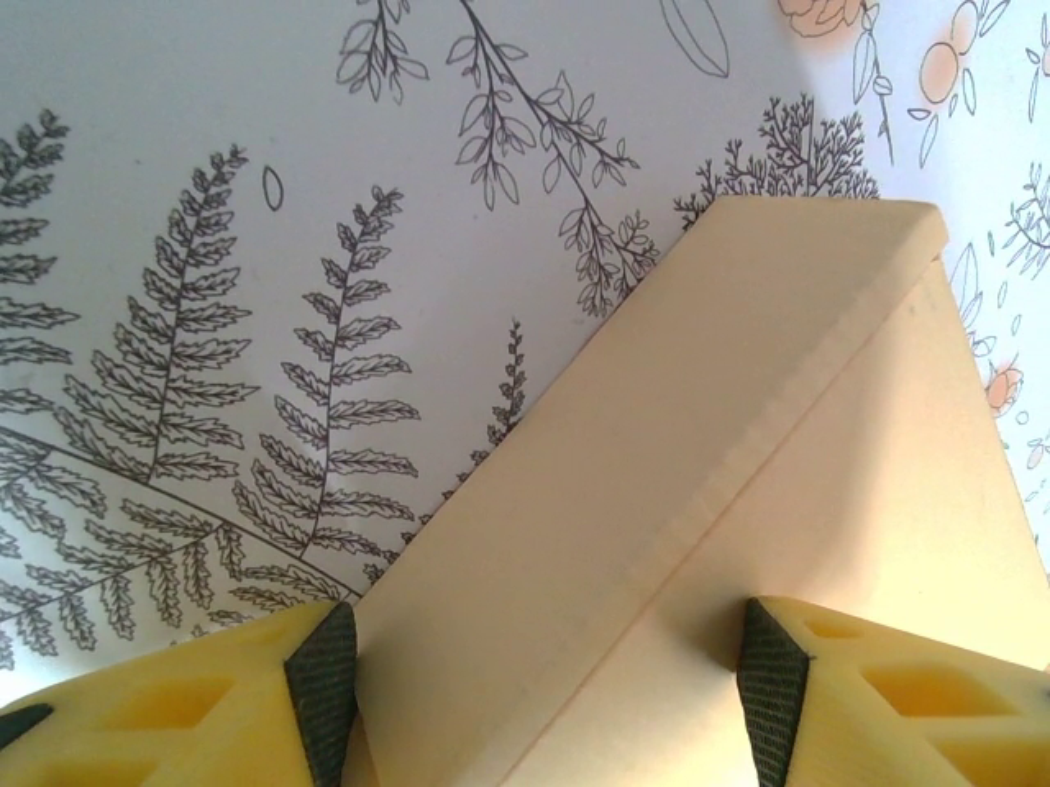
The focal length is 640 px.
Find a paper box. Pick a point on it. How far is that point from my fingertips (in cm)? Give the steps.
Where the fingertips would meet: at (542, 628), depth ≈ 9.4 cm
Paper box: at (771, 427), depth ≈ 7.9 cm
Ahead = object depth − fingertip depth = 7.9 − 9.4 = -1.5 cm
Right of the fingertips ≈ 2.8 cm
Down from the fingertips ≈ -3.0 cm
Straight-line distance = √(ahead² + right² + down²) = √((-1.5)² + 2.8² + (-3.0)²) = 4.4 cm
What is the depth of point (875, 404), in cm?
8.8
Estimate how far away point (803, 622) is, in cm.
8.0
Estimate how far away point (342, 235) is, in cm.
8.6
